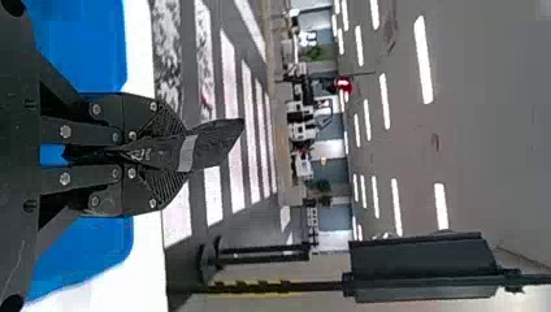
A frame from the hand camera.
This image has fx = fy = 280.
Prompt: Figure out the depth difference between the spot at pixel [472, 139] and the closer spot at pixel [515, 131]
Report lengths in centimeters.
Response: 66 cm

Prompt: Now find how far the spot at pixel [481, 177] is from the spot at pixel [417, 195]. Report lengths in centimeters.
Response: 200 cm

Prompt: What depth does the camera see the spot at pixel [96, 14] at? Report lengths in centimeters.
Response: 31 cm

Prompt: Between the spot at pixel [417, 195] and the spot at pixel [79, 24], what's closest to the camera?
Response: The spot at pixel [79, 24]

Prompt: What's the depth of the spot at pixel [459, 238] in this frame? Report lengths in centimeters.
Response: 149 cm

